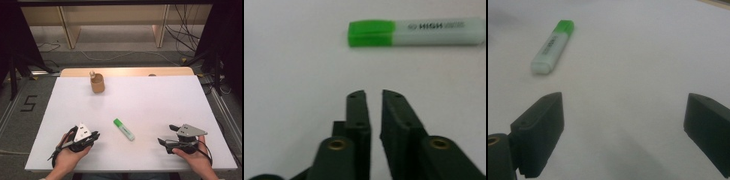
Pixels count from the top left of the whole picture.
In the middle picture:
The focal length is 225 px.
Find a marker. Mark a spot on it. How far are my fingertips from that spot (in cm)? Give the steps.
Where the fingertips would meet: at (374, 108), depth: about 11.4 cm
Marker: at (420, 32), depth: about 19.8 cm
Forward = object depth - fingertip depth = 19.8 - 11.4 = 8.4 cm
Right of the fingertips: about 4.7 cm
Down from the fingertips: about -6.2 cm
Total distance = sqrt(forward^2 + right^2 + down^2) = sqrt(8.4^2 + 4.7^2 + (-6.2)^2) = 11.4 cm
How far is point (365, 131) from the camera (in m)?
0.077
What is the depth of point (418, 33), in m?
0.198
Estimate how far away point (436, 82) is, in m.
0.183
